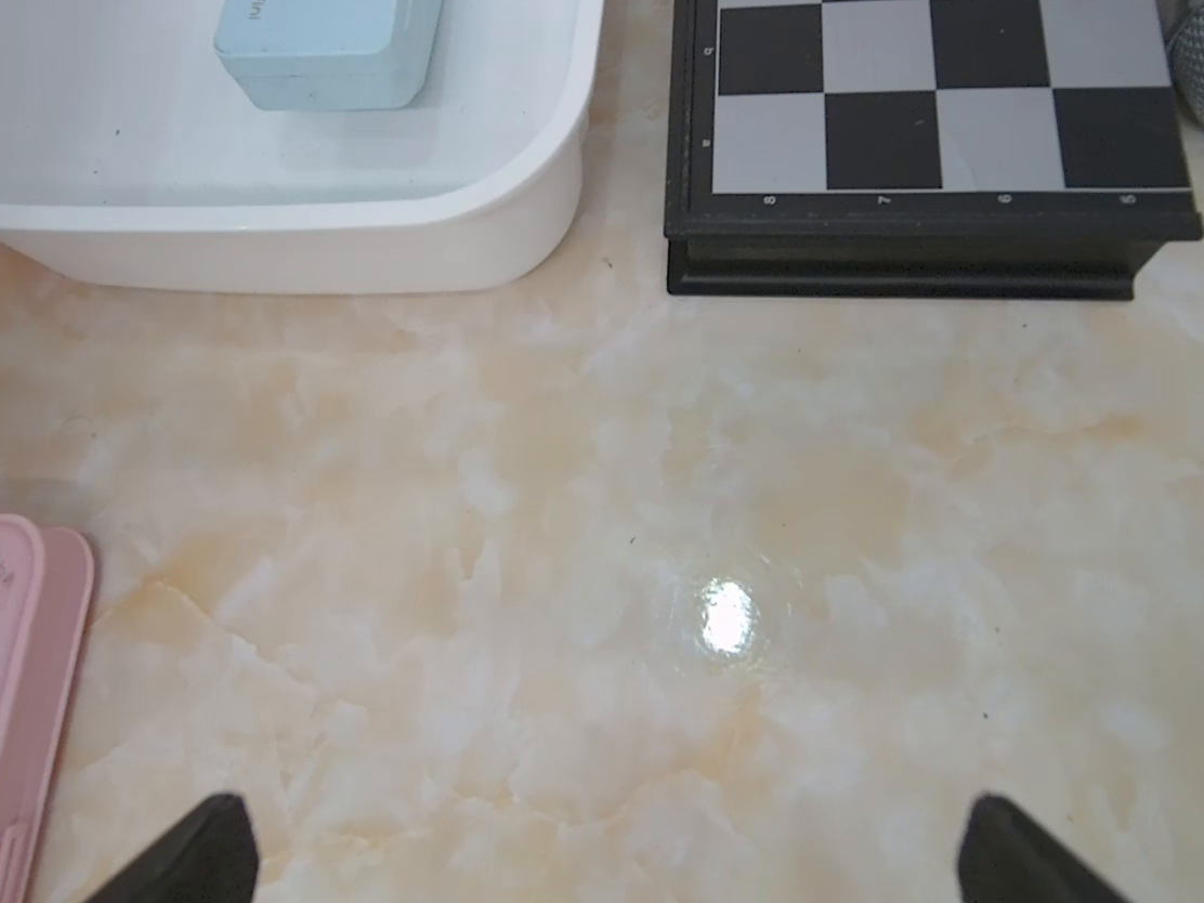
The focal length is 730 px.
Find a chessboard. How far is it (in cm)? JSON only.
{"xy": [925, 129], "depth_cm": 23.7}
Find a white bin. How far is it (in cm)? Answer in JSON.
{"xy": [59, 120], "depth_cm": 30.6}
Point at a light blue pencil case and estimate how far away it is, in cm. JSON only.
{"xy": [325, 35], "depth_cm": 24.9}
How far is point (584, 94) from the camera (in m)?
0.21
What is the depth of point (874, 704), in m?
0.22
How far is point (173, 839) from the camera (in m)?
0.09
